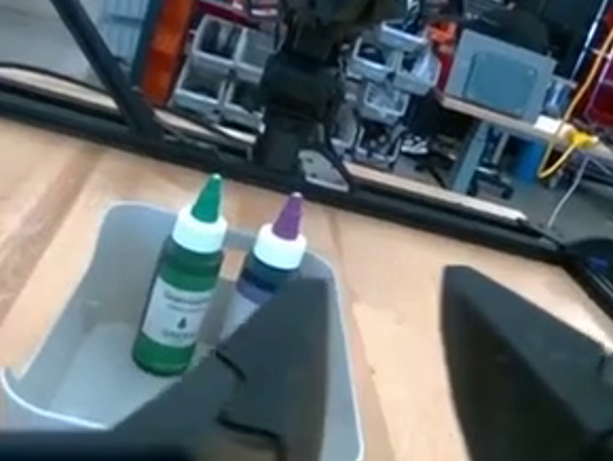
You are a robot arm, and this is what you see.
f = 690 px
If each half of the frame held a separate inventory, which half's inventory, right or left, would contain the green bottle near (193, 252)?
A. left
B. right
A
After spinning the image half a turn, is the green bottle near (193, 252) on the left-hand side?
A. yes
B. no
B
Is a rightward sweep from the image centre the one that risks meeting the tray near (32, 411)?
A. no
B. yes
A
